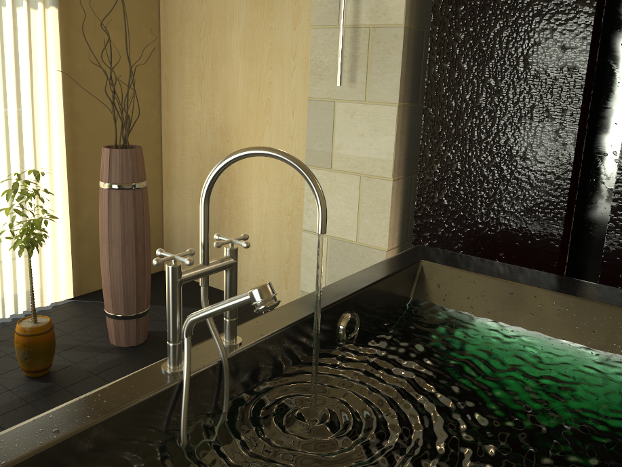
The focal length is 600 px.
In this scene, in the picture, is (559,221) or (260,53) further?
(260,53)

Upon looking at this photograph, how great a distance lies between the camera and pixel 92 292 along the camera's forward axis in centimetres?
362

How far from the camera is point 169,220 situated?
12.9ft

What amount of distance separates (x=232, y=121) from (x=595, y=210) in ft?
6.48

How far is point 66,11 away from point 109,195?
1.15 meters

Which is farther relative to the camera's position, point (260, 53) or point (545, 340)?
point (260, 53)

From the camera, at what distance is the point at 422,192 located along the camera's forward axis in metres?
2.47

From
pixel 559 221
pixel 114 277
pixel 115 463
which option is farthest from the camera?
pixel 114 277

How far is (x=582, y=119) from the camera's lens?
6.87ft

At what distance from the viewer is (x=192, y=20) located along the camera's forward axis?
137 inches

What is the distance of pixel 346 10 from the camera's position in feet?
7.85

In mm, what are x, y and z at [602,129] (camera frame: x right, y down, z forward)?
(1108, -394, 2297)

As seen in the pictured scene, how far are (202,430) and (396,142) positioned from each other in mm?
1590

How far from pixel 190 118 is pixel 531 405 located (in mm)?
2785

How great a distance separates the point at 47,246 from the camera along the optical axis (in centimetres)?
328

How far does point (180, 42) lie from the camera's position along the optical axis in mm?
3574

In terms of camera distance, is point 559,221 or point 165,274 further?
point 165,274

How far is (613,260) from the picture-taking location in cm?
210

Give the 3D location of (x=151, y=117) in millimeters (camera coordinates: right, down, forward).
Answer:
(-1002, -726, 3739)

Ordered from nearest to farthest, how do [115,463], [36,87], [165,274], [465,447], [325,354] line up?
[115,463], [465,447], [325,354], [36,87], [165,274]

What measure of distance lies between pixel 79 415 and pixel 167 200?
2.95 meters

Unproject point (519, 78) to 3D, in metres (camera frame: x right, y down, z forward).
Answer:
(0.75, -0.56, 2.16)

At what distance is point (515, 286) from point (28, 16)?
2.64 m
